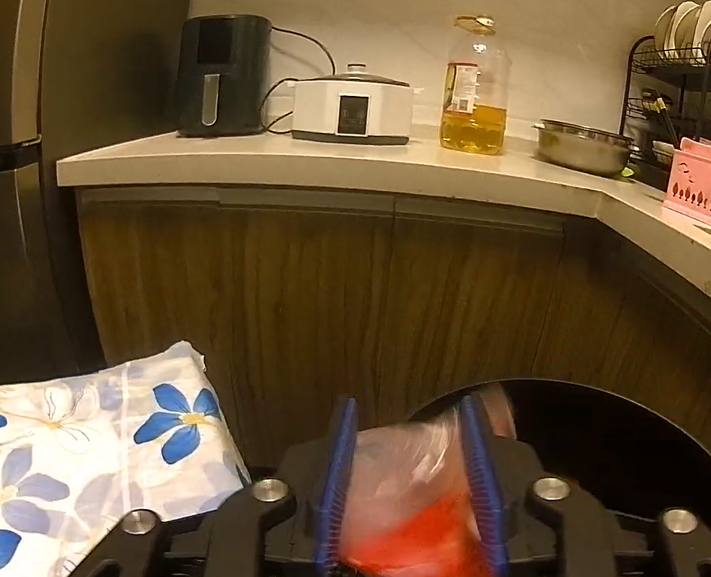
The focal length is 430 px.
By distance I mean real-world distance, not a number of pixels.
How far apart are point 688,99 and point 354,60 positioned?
1010mm

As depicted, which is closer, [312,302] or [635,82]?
[312,302]

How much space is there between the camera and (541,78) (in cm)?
104.8

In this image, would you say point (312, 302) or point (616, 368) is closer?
point (616, 368)

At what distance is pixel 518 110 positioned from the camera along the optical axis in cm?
109.1

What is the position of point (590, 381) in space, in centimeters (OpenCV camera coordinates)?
(39.7, 15.7, 64.6)

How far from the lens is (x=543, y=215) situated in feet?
2.175

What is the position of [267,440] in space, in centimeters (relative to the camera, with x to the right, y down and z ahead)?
(-19.7, 32.6, 89.2)

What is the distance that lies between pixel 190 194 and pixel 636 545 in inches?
29.19

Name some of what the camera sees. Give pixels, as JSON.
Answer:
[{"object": "red plastic bag", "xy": [432, 533]}]

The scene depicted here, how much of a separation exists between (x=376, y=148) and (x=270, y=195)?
0.231 m

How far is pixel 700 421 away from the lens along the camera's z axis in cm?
35.9

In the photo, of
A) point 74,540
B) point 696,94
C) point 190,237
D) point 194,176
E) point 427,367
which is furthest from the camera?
point 696,94

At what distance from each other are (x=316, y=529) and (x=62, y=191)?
0.858 meters

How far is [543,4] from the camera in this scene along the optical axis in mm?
958

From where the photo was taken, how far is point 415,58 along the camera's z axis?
3.457 ft

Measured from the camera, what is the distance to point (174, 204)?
2.276 ft

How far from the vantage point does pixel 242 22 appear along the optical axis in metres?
0.863
